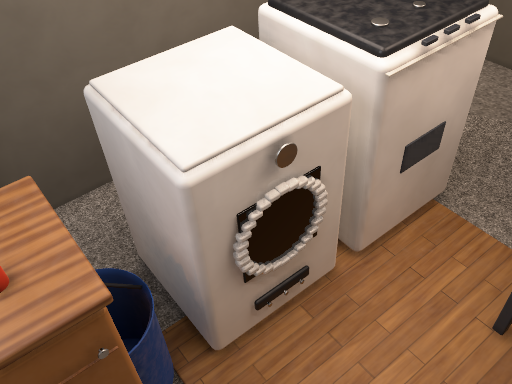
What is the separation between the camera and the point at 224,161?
145.3 centimetres

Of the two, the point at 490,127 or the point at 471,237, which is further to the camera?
the point at 490,127

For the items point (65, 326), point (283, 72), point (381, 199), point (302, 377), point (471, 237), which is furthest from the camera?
point (471, 237)

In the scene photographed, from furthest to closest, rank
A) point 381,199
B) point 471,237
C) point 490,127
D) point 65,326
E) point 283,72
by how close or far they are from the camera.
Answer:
point 490,127 > point 471,237 > point 381,199 > point 283,72 > point 65,326

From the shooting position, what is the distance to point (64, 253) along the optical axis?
1267 mm

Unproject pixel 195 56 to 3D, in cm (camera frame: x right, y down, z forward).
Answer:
(-23.2, -52.0, 186.5)

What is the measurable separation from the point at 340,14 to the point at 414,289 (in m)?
1.269

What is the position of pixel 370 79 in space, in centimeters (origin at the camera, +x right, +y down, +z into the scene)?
(41.7, -41.0, 176.9)

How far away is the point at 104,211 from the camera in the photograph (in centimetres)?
276.3

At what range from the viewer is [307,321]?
2164 millimetres

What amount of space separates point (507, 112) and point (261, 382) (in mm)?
2474

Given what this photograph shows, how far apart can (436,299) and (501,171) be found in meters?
1.069

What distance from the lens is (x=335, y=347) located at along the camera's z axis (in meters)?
2.067

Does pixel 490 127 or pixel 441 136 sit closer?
pixel 441 136

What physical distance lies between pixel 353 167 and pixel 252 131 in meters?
0.735

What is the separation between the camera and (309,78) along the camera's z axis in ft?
5.605

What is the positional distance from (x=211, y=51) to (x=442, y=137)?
1164mm

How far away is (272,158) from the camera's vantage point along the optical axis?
5.170ft

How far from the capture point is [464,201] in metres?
2.681

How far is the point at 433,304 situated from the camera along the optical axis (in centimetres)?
219.5

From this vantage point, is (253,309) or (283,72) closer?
(283,72)

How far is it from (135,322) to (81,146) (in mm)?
1120

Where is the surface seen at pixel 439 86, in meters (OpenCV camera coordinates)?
(0.758, -0.436, 2.005)
